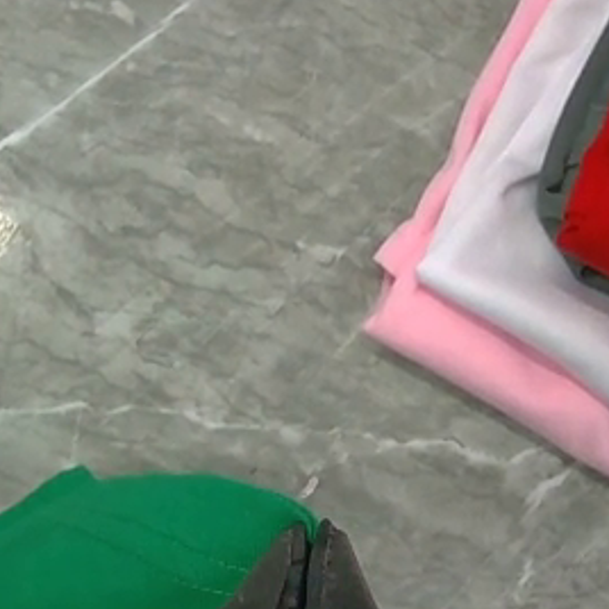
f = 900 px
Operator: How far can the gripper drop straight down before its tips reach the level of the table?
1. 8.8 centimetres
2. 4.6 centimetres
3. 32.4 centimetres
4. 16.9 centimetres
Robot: 4.
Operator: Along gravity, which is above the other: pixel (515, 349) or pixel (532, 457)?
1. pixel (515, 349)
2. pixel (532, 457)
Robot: 1.
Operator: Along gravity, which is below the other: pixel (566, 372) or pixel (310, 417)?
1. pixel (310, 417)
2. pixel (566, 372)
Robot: 1.
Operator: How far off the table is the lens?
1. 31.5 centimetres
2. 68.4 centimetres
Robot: 1.
